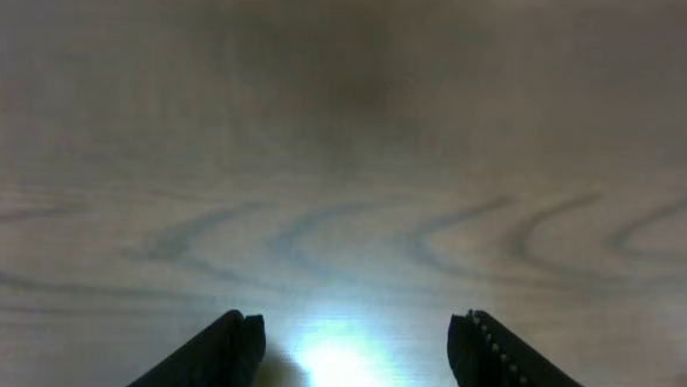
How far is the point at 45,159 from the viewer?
319 mm

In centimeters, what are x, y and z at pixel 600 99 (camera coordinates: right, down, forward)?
(24.1, -8.8, 34.7)

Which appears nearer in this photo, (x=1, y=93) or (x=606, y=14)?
(x=1, y=93)

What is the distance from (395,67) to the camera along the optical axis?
1.110 feet

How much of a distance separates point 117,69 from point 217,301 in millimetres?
211

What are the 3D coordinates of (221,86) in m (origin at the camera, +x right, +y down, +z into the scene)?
(-0.103, -0.091, 0.330)

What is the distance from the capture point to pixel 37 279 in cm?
31.4

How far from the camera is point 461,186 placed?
0.34 meters

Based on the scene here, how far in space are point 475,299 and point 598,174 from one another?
0.536 ft

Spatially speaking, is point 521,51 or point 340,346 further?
point 521,51

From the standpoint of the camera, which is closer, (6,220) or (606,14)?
(6,220)

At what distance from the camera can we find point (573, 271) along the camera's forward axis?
1.107 feet

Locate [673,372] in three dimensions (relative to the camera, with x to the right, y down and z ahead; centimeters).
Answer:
(30.6, 16.6, 33.7)

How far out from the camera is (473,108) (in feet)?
1.12

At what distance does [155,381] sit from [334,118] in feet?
0.95

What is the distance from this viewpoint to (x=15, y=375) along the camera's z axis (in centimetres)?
31.0

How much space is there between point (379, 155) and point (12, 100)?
0.999 ft

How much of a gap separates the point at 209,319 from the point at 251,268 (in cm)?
5.3

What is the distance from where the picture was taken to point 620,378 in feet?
1.10

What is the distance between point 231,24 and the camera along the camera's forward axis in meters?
0.33

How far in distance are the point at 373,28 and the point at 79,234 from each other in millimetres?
302
